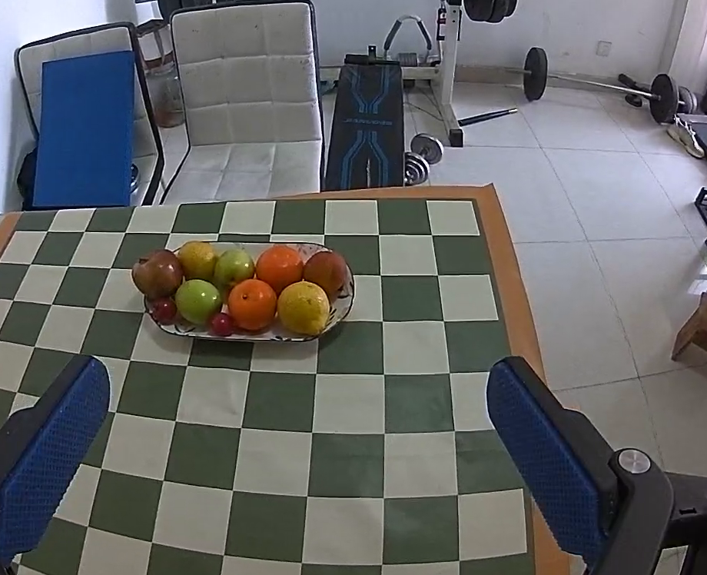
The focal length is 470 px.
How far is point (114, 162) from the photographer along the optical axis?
43.52 inches

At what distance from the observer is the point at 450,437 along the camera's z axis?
517 millimetres

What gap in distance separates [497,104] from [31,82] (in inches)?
84.39

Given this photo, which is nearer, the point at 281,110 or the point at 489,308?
the point at 489,308

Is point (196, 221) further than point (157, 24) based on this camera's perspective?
No

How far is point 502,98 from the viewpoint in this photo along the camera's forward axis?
7.655ft

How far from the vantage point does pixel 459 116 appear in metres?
2.200

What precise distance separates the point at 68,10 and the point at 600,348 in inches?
86.29

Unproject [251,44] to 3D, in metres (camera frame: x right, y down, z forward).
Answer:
(-0.262, -0.643, 1.124)

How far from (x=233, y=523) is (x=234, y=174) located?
1001 millimetres

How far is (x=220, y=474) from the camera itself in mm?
484

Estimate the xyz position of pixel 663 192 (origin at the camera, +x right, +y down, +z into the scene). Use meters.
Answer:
(1.512, -0.393, 1.899)

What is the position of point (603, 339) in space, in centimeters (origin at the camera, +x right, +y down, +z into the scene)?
(84.2, 19.5, 143.3)

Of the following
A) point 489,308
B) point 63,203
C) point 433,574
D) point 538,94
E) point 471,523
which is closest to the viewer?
point 433,574

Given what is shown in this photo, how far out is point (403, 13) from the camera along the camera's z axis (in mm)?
2044

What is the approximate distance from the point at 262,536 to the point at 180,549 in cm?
9.0

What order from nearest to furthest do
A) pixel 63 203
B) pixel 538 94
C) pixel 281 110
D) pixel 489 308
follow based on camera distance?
pixel 489 308, pixel 63 203, pixel 281 110, pixel 538 94

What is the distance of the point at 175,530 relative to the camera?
43.9cm

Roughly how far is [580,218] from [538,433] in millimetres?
1927

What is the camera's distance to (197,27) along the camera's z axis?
1075mm

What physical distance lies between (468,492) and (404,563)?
0.338 ft

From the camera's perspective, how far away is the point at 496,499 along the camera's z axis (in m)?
0.471

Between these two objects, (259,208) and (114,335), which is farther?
(259,208)
